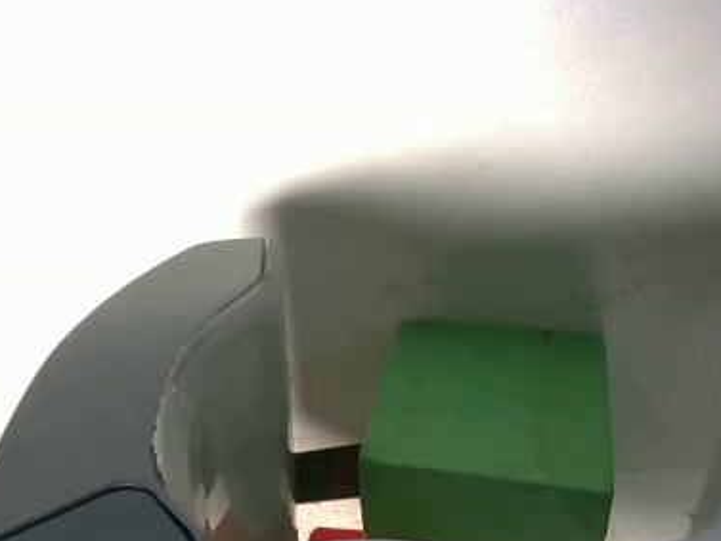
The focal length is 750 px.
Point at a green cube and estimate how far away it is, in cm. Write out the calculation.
Pixel: (492, 431)
Edge pixels: (368, 430), (612, 450)
Span in the image = sqrt((612 - 368)**2 + (450 - 430)**2) = 245 px
Physical span ~ 3.9 cm
Depth = focal length * physical span / span in the image = 750 * 3.9 / 245 = 11.9 cm
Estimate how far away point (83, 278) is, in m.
0.175
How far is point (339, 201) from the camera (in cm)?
14.2
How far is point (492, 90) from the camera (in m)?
0.121
